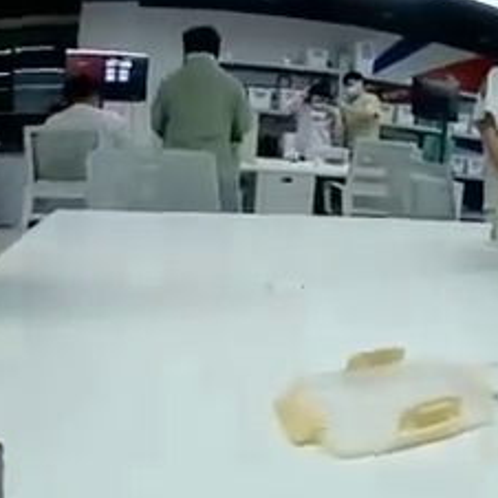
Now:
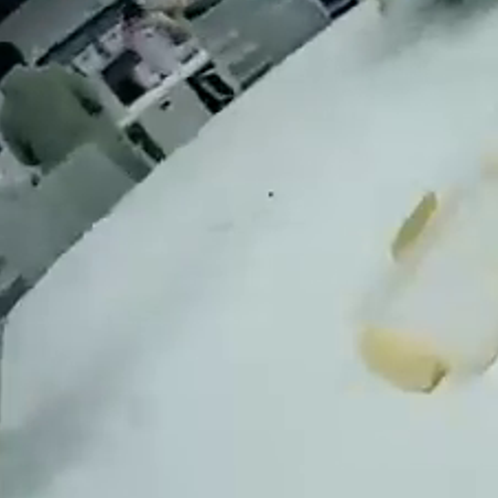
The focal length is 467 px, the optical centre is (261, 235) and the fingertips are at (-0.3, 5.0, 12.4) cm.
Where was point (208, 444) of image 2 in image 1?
[132, 378]
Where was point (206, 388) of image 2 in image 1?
[159, 351]
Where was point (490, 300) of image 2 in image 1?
[382, 426]
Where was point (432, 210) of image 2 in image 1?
[396, 360]
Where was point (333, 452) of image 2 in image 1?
[211, 434]
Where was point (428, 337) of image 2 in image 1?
[326, 419]
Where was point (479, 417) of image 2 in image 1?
[320, 482]
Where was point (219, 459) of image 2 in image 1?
[131, 390]
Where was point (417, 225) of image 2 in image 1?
[378, 360]
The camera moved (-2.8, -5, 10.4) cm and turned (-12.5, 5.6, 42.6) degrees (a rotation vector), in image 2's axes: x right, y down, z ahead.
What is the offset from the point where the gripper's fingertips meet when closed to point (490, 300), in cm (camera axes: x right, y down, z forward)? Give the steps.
In image 1: (382, 426)
Lens distortion: large, but it mostly cancels out here
With the camera's turn undone = (382, 426) rotated by (12.5, -5.6, -42.6) degrees = (390, 215)
Parallax in x = 390 - 490 = -100 px
Pixels from centre = 390 - 261 = 129 px
Depth = (focal length * move right - pixels from centre * move ahead) / parallax = (467 * (-2.8) - 129 * 10.4) / (-100) = (-1307.6 - 1341.6) / (-100) = -2649.2 / (-100) = 26.5 cm
Right of the camera ~ 14.3 cm
Down from the camera ~ 4.1 cm
From the fingertips = (right, down, depth) - fingertips = (14.3, 4.1, 26.5) - (-0.3, 5.0, 12.4) = (14.6, -0.9, 14.1) cm
Between the fingers? no
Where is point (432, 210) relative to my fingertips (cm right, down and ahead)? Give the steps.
In image 1: (396, 360)
Lens distortion: large, but it mostly cancels out here
With the camera's turn undone = (396, 360) rotated by (12.5, -5.6, -42.6) degrees = (361, 160)
Parallax in x = 361 - 432 = -71 px
Pixels from centre = 361 - 261 = 100 px
Depth = (focal length * move right - pixels from centre * move ahead) / parallax = (467 * (-2.8) - 100 * 10.4) / (-71) = (-1307.6 - 1040) / (-71) = -2347.6 / (-71) = 33.1 cm
Right of the camera ~ 12.8 cm
Down from the camera ~ -1.9 cm
From the fingertips = (right, down, depth) - fingertips = (12.8, -1.9, 33.1) - (-0.3, 5.0, 12.4) = (13.1, -6.9, 20.7) cm
Between the fingers? no
